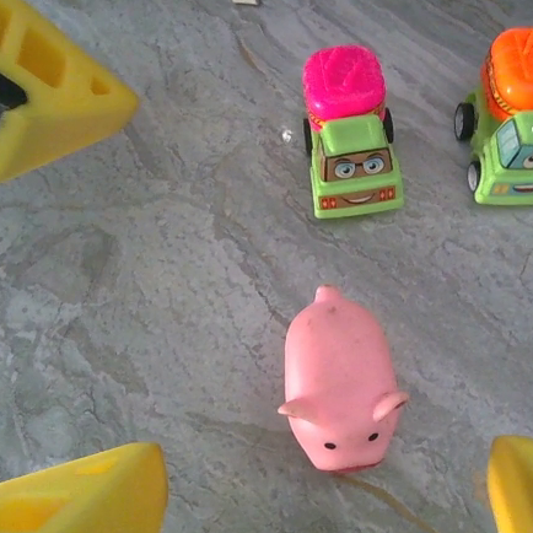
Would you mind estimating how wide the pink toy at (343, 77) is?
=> 2.5 cm wide.
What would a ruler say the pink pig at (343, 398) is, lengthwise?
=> Maybe 4.6 cm.
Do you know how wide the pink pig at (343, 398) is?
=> Roughly 3.0 cm.
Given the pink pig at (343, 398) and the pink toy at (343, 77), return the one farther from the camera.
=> The pink toy lies farther out.
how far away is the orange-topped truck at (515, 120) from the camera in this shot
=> Roughly 14.4 cm from the viewpoint.
